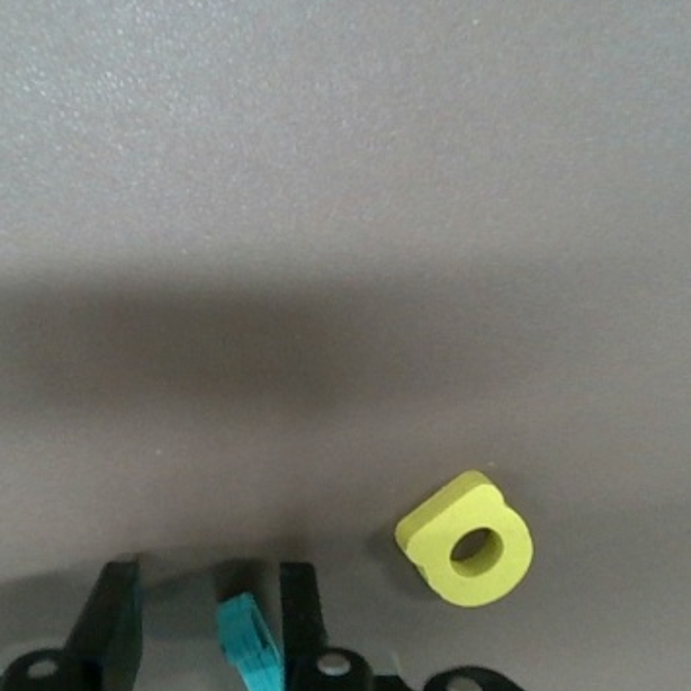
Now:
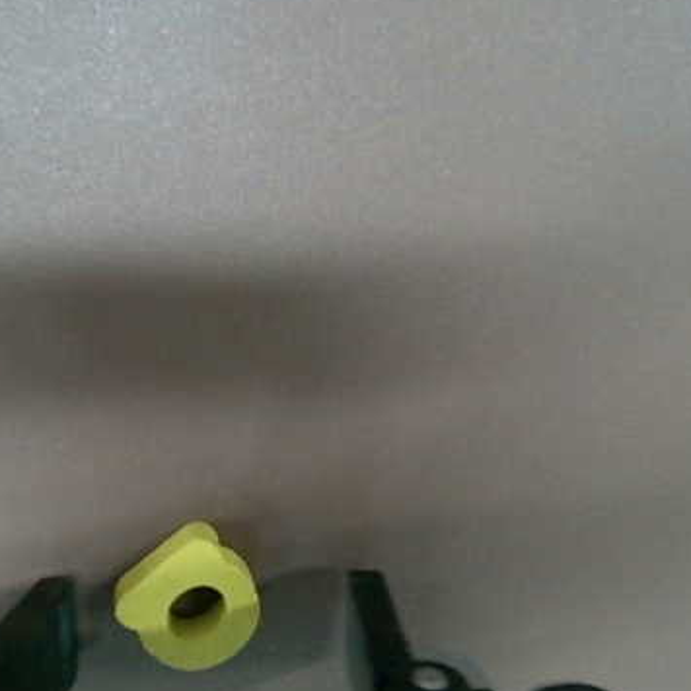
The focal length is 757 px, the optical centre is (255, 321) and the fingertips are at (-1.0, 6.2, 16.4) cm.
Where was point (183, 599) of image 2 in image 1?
[464, 540]
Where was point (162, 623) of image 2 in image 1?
[446, 562]
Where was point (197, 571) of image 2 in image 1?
[480, 513]
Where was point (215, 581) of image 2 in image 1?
[494, 523]
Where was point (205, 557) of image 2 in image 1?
[488, 501]
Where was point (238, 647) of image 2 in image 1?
[510, 587]
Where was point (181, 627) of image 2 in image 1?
[458, 567]
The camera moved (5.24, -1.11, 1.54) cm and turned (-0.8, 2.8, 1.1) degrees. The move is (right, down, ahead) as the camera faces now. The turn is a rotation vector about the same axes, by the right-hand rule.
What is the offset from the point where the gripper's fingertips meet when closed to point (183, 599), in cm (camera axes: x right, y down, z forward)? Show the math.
Match in image 1: (464, 540)
Lens distortion: small
With the camera's turn undone = (464, 540) rotated by (0.8, -2.8, -1.1) degrees = (428, 522)
Parallax in x = 428 - 183 = 245 px
Pixels from centre = 428 - 255 = 173 px
Depth = (focal length × move right - pixels from centre × move ahead) / parallax = (757 × 5.24 - 173 × 1.54) / 245 = (3966.68 - 266.42) / 245 = 3700.26 / 245 = 15.1 cm
Right of the camera = (x - centre x) × depth / focal length = (183 - 255) × 15.1 / 757 = -1.4 cm
Down from the camera = (y - centre y) × depth / focal length = (599 - 321) × 15.1 / 757 = 5.5 cm
From the fingertips = (right, down, depth) - fingertips = (-1.4, 5.5, 15.1) - (-1.0, 6.2, 16.4) = (-0.4, -0.7, -1.3) cm
Would the fingertips close on that exact spot? yes
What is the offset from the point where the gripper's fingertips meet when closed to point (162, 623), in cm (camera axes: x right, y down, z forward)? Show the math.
Match in image 1: (446, 562)
Lens distortion: small
With the camera's turn undone = (446, 562) rotated by (0.8, -2.8, -1.1) degrees = (411, 545)
Parallax in x = 411 - 162 = 249 px
Pixels from centre = 411 - 255 = 156 px
Depth = (focal length × move right - pixels from centre × move ahead) / parallax = (757 × 5.24 - 156 × 1.54) / 249 = (3966.68 - 240.24) / 249 = 3726.44 / 249 = 15.0 cm
Right of the camera = (x - centre x) × depth / focal length = (162 - 255) × 15.0 / 757 = -1.8 cm
Down from the camera = (y - centre y) × depth / focal length = (623 - 321) × 15.0 / 757 = 6.0 cm
From the fingertips = (right, down, depth) - fingertips = (-1.8, 6.0, 15.0) - (-1.0, 6.2, 16.4) = (-0.8, -0.2, -1.4) cm
Would the fingertips close on that exact spot? yes
